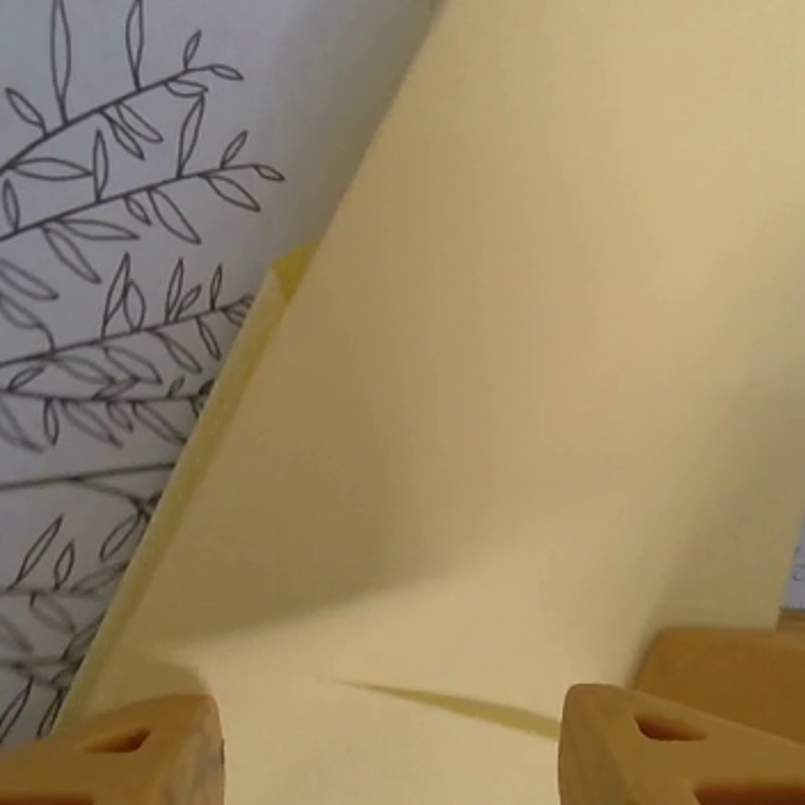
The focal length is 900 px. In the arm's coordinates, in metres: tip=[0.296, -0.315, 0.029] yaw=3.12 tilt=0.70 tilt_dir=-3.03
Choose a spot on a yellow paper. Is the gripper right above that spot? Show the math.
Yellow paper: pixel (522, 442)
Going straight down, the gripper lands at: (313, 670)
Offset right in the image ≈ 0.035 m
Offset up in the image ≈ 0.019 m
Image right, in the arm's axes = (cos(yaw), sin(yaw)) = (cos(3.12), sin(3.12)) = (-1.000, 0.022)
Image up, in the arm's axes = (-sin(yaw), cos(yaw)) = (-0.022, -1.000)
Move = offset right × image right + offset up × image up = 0.035 × (-1.000, 0.022) + 0.019 × (-0.022, -1.000) = (-0.035, -0.018) m
Goal = tip + move = (0.296, -0.315) + (-0.035, -0.018) = (0.261, -0.333) m
Distance to move = √((-0.035)² + (-0.018)²) = 0.039 m
Lined up (within 0.02 m)? 0.039 ≥ 0.02, so no
